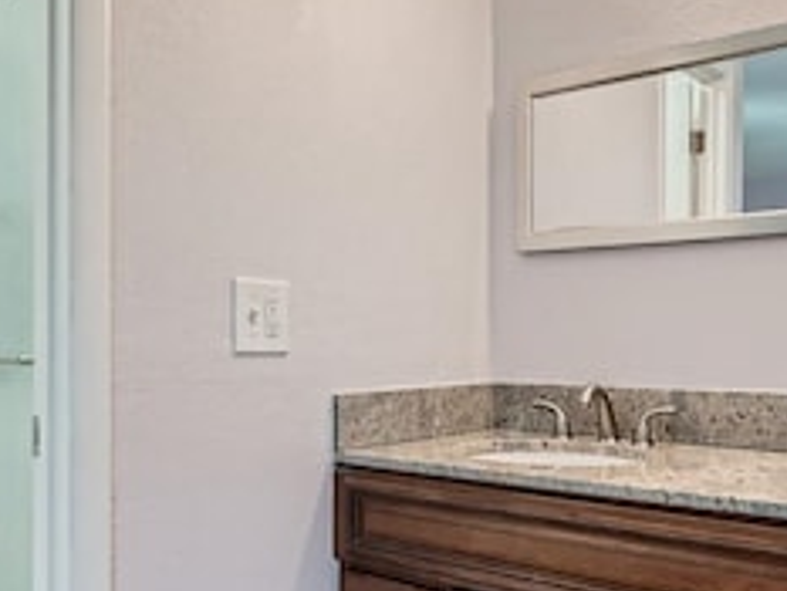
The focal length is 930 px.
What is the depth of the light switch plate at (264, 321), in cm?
155.4
